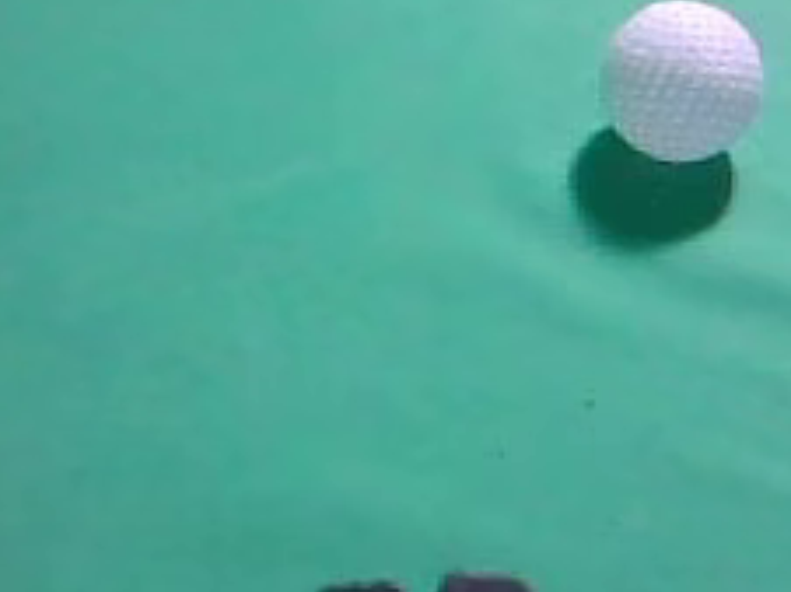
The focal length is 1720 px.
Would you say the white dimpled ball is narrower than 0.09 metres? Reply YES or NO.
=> YES
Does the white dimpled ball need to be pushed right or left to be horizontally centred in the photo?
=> left
